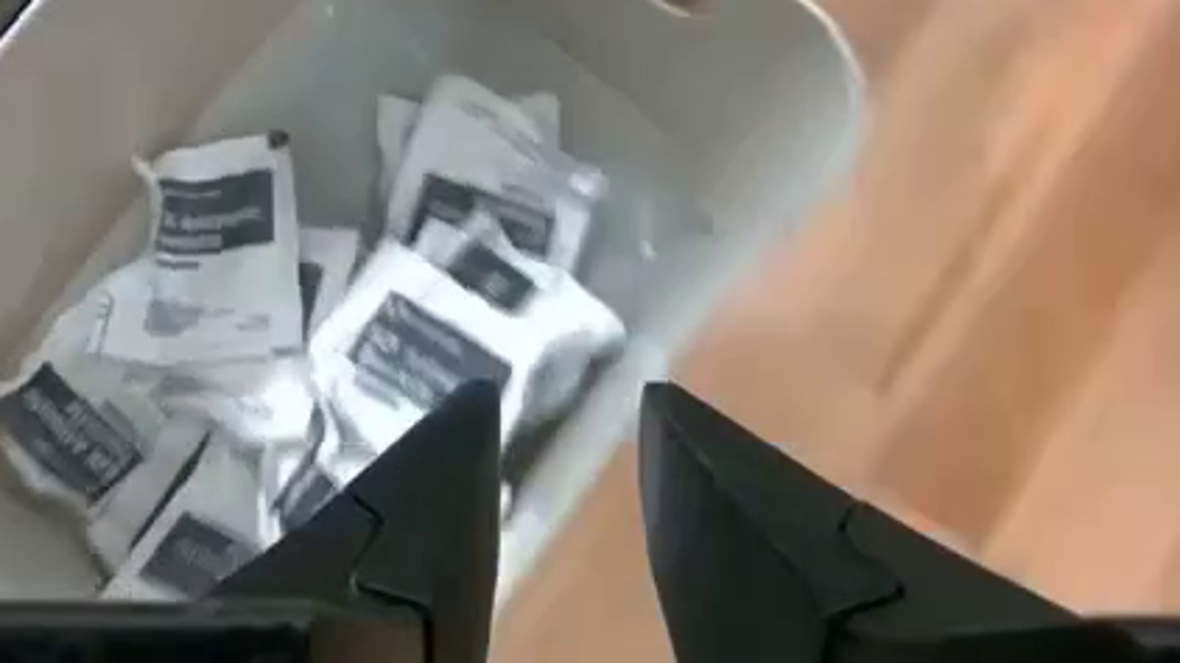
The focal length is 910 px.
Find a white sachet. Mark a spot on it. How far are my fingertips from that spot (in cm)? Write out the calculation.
Where the fingertips would meet: pixel (579, 439), depth ≈ 11.0 cm
White sachet: pixel (219, 314), depth ≈ 21.7 cm
Ahead = object depth − fingertip depth = 21.7 − 11.0 = 10.7 cm
Right of the fingertips ≈ -7.6 cm
Down from the fingertips ≈ -1.1 cm
Straight-line distance = √(ahead² + right² + down²) = √(10.7² + (-7.6)² + (-1.1)²) = 13.2 cm
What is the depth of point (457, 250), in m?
0.217
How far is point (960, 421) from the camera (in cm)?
24.8
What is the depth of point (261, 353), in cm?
21.3
